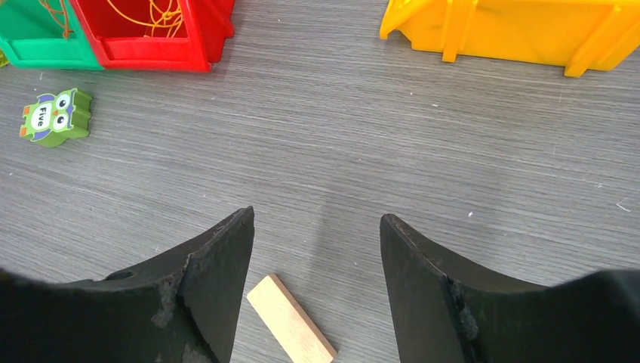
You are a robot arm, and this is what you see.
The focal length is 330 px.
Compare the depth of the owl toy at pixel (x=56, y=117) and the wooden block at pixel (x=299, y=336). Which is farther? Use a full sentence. Of the owl toy at pixel (x=56, y=117) and the wooden block at pixel (x=299, y=336), the one with the larger depth is the owl toy.
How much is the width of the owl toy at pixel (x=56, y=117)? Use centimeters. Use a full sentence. The physical width of the owl toy at pixel (x=56, y=117) comes out to 7 cm.
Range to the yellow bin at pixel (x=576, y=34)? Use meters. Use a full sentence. The distance between the lens and the yellow bin at pixel (x=576, y=34) is 0.21 m.
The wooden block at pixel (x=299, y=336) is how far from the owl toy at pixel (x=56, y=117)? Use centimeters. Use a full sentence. Between the owl toy at pixel (x=56, y=117) and the wooden block at pixel (x=299, y=336), the distance is 33 cm.
